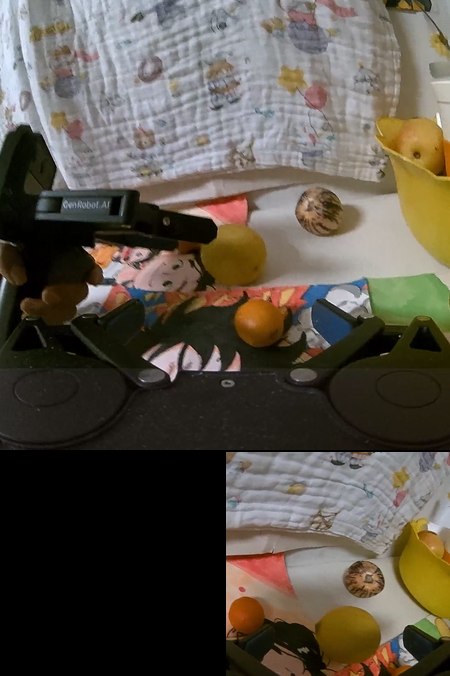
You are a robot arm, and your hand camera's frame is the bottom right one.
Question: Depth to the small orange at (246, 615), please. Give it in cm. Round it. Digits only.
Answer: 16

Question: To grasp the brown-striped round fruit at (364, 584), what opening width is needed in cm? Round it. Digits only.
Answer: 5

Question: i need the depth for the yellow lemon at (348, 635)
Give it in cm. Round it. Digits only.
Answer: 17

